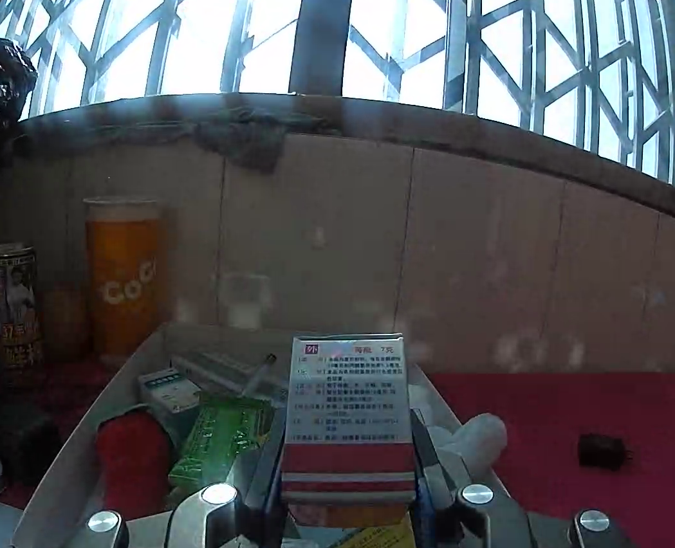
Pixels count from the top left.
**which one closer to camera, the red-and-white box at (x=349, y=413) or the red roll at (x=134, y=451)? Tell me briefly.**
The red-and-white box, it seems.

**How far is the orange cup at (x=120, y=279) from where the picture was taken (inches)? Tell me briefly.**
Its depth is about 13.1 inches.

**Which is nearer to the camera, would you say: the green box at (x=218, y=432) or the open tray at (x=56, y=471)? Tell me briefly.**
The open tray, I think.

**What is the Euclidean distance between the open tray at (x=56, y=471) and the red roll at (x=134, y=451) (inches)? Tell me briefly.**
approx 2.0 inches

